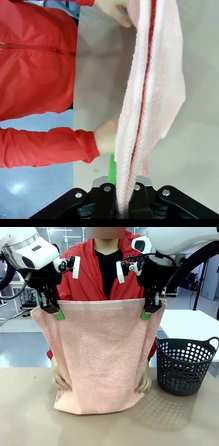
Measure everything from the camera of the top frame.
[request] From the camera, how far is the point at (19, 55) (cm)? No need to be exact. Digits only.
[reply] 42
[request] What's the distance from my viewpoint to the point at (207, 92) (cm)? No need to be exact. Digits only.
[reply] 46
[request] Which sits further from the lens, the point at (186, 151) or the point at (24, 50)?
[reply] point at (186, 151)
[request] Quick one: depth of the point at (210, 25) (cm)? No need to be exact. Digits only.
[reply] 44
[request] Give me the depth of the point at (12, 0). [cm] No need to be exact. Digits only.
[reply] 38
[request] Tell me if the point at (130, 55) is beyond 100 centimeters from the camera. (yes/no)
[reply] No
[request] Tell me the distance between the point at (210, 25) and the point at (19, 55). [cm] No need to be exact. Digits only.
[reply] 53
